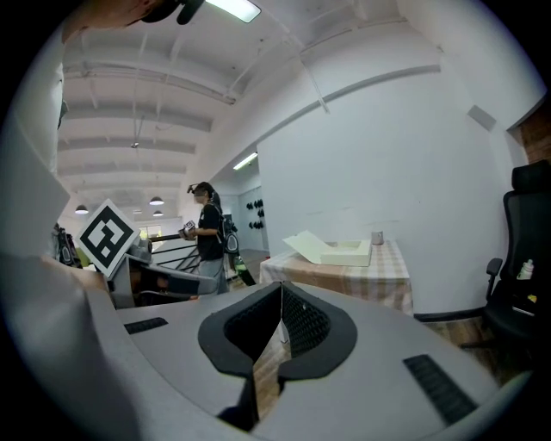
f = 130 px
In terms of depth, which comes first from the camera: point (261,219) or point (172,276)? Point (172,276) is nearer the lens.
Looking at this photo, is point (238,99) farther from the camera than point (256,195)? No
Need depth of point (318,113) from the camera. It's about 1.09 m away.
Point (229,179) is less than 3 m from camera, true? No
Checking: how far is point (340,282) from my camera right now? I'd estimate 0.51 m.
